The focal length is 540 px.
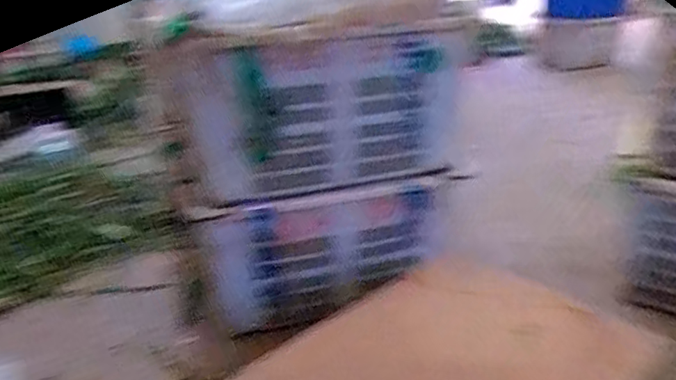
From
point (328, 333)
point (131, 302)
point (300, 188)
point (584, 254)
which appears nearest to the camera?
point (328, 333)

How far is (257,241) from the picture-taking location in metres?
1.189

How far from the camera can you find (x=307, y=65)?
3.373 ft

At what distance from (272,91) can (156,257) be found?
733 millimetres

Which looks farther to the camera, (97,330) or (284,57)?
(97,330)

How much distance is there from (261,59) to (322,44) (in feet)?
0.392

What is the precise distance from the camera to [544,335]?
732 mm

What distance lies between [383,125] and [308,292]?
0.431 meters

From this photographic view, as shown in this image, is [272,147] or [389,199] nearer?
[272,147]

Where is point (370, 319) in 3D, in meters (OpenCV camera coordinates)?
(0.042, 0.167, 0.701)

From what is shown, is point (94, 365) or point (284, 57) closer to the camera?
point (284, 57)

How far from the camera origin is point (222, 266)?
49.82 inches

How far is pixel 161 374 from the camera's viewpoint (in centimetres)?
125.7

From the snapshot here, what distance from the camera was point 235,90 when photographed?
1.125 meters

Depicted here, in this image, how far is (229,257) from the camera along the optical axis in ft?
4.076

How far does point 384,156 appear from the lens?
4.073 feet

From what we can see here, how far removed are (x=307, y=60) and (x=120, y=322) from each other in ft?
2.536

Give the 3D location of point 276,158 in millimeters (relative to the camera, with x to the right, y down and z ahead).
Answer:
(-126, -65, 1110)

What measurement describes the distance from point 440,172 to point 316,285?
1.307ft

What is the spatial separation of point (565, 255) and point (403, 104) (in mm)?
992

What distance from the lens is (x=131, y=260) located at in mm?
1524

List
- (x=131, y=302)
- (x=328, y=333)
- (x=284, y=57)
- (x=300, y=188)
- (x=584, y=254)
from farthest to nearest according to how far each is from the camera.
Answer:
(x=584, y=254) → (x=131, y=302) → (x=300, y=188) → (x=284, y=57) → (x=328, y=333)

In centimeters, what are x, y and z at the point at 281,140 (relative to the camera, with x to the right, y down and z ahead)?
(-11.4, -9.9, 108.8)
